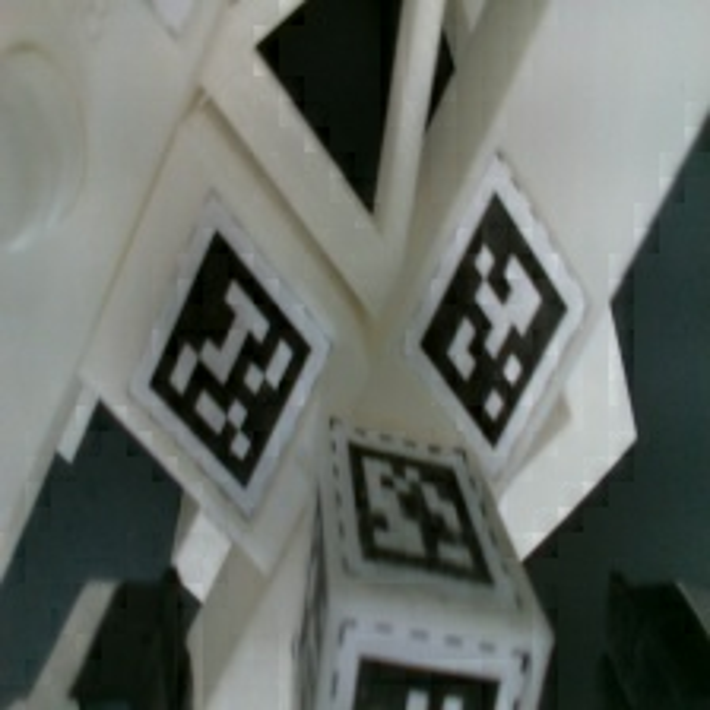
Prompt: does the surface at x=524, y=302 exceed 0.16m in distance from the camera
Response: No.

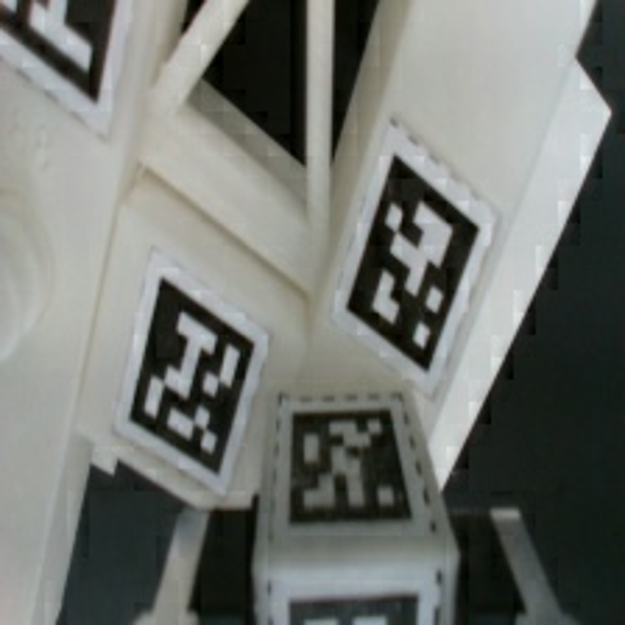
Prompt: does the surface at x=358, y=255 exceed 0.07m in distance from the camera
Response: Yes.

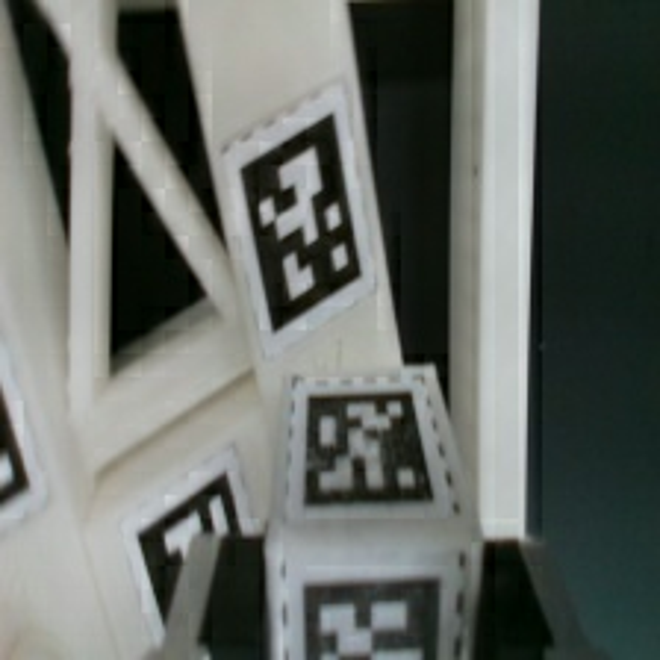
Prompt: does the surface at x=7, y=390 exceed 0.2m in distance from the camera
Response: No.

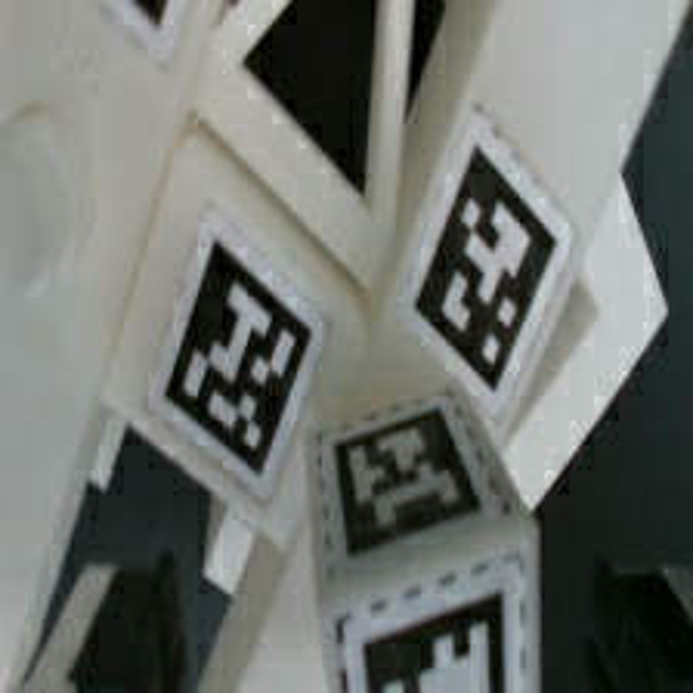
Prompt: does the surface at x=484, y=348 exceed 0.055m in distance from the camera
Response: Yes.

